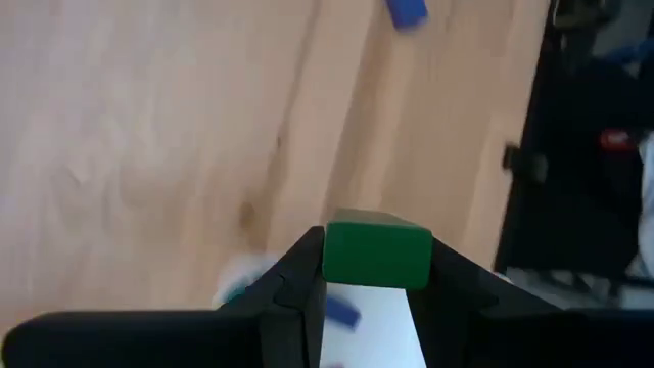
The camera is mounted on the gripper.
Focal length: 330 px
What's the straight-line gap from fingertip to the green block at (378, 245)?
Looks like 4.1 centimeters.

